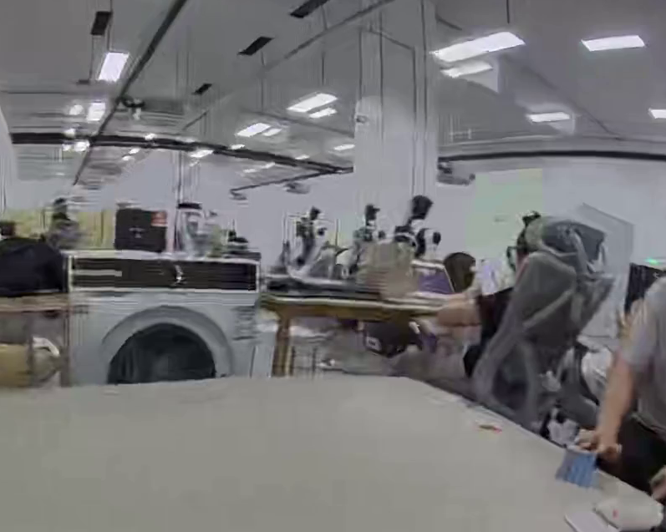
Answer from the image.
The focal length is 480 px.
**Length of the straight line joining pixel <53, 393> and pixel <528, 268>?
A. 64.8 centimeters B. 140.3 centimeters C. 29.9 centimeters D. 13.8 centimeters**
B.

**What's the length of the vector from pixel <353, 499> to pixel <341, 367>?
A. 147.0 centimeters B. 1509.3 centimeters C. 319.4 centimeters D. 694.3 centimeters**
C.

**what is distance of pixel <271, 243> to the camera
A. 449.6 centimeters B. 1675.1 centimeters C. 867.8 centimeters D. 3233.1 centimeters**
C.

